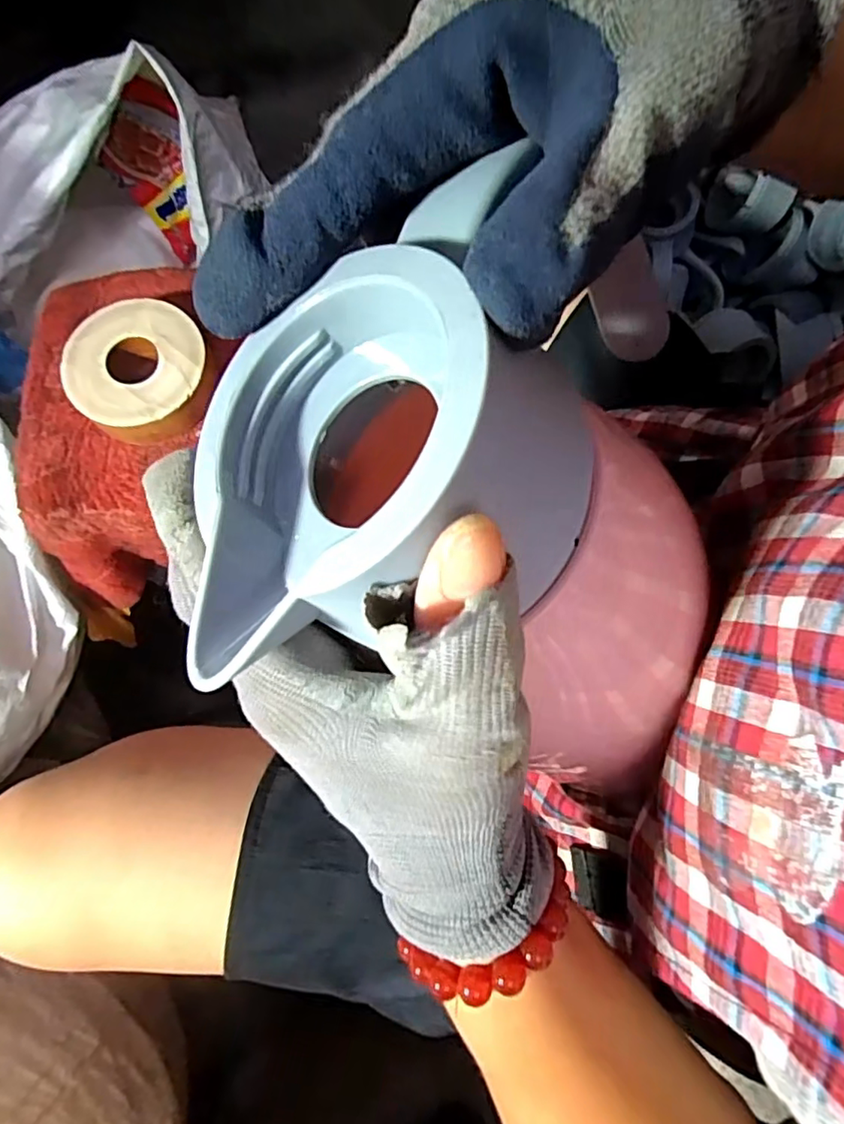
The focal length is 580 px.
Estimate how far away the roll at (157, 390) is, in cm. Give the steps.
Edge pixels: (60, 373), (207, 374)
Real span ≈ 10.7 cm
Span in the image = √((207 − 60)² + (374 − 373)²) = 147 px
Distance from the camera = focal length × real span / span in the image = 580 × 10.7 / 147 = 42.2 cm
